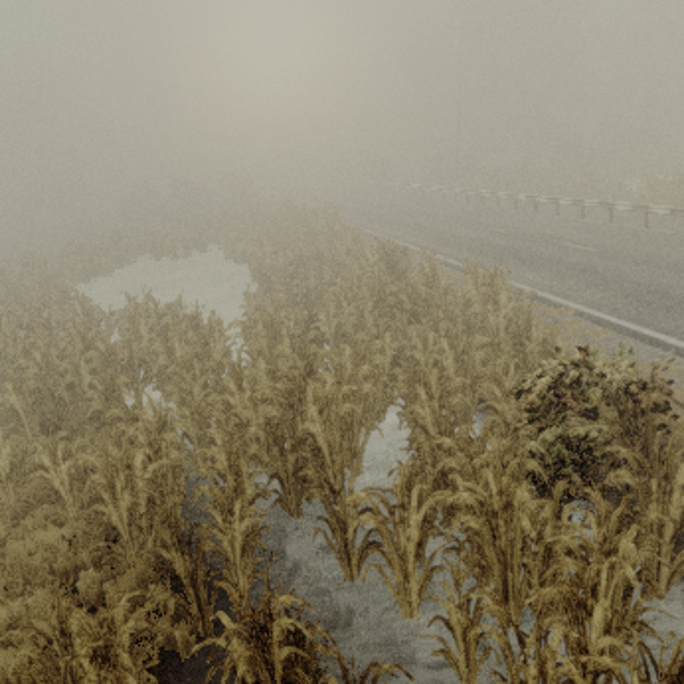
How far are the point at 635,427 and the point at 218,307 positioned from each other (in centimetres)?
1950

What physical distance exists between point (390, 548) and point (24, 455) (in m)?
7.64

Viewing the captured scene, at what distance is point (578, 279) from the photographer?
55.1 ft

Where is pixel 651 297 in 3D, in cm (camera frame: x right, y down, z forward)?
(715, -103, 1434)

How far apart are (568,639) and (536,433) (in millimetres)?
2767

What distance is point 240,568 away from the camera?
701 cm

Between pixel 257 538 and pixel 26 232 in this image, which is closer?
pixel 257 538

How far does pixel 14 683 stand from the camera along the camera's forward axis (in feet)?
20.4

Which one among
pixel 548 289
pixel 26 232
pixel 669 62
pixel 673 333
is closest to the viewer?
pixel 673 333

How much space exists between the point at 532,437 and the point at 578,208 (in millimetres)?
25896

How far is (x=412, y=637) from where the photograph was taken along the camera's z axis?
21.0ft

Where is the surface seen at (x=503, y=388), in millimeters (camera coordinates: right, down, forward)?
(2199, 624, 8490)

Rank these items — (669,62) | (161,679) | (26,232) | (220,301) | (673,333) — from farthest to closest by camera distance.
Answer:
1. (26,232)
2. (669,62)
3. (220,301)
4. (673,333)
5. (161,679)

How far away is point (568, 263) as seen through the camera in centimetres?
1854

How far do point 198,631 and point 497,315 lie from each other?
741 cm

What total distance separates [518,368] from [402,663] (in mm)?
5144

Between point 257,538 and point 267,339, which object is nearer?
point 257,538

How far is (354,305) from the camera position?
13.4 meters

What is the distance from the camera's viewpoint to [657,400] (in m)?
6.51

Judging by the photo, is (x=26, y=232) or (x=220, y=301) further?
(x=26, y=232)

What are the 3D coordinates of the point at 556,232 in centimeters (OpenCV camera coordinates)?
(814, -415, 2363)
